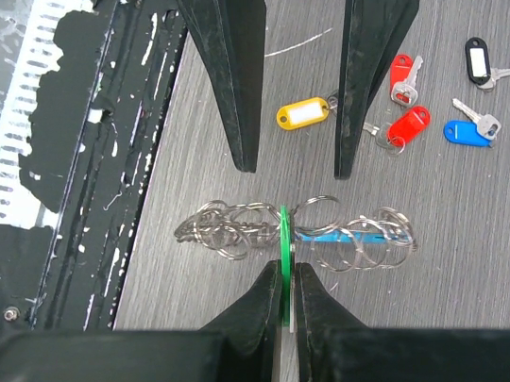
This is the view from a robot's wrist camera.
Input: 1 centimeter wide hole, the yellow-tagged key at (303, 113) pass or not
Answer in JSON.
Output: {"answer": false}
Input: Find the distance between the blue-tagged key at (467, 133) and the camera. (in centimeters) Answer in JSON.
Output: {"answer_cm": 34.8}
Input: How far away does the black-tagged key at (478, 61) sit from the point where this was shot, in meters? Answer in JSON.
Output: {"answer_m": 0.354}
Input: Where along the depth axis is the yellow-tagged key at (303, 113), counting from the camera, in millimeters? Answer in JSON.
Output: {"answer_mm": 333}
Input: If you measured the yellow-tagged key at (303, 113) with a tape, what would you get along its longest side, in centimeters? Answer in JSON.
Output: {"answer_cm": 5.1}
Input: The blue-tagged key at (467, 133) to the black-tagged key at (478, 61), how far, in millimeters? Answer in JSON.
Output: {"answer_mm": 72}
